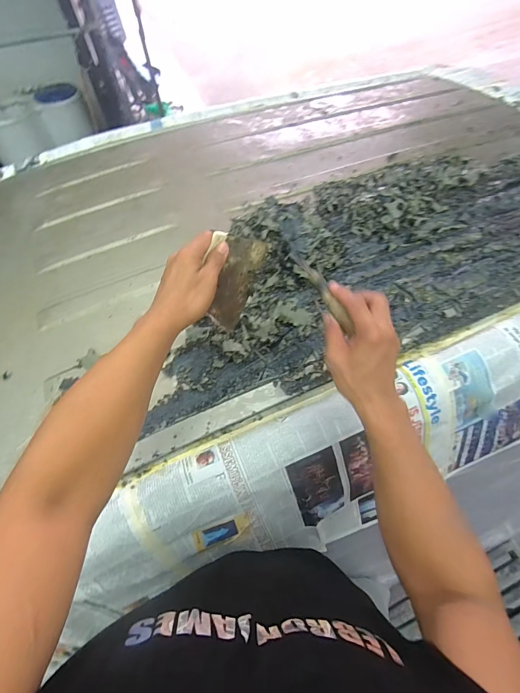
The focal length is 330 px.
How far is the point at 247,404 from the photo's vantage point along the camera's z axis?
0.521m

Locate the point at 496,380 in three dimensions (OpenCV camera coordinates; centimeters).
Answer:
(38.5, 5.5, 54.4)

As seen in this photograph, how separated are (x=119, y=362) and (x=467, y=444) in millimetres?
603

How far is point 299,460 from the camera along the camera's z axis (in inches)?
19.28

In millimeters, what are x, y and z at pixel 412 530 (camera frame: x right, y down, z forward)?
(155, 187, 340)

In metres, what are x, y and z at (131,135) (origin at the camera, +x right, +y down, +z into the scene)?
(-0.390, -0.641, 1.013)

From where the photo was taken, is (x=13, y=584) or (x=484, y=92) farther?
(x=484, y=92)

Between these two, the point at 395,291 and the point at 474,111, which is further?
the point at 474,111

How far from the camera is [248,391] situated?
20.89 inches

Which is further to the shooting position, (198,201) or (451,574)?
(198,201)

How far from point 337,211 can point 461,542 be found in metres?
0.619

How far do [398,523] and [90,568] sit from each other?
0.401m

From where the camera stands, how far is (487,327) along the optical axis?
1.891ft

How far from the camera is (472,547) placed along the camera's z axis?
1.031 feet

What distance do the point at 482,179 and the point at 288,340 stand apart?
0.623 metres

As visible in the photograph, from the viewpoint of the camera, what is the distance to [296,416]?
0.509m

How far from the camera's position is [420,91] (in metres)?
1.083

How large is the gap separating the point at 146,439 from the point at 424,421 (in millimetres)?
433

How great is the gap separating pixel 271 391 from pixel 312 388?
66 millimetres

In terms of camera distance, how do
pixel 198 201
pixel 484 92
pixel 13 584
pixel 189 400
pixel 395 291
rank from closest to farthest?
pixel 13 584
pixel 189 400
pixel 395 291
pixel 198 201
pixel 484 92

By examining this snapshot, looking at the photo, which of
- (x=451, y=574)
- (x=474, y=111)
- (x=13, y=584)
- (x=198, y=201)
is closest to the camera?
(x=13, y=584)

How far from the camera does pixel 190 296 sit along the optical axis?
1.272ft

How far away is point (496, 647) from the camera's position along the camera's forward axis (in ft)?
0.880
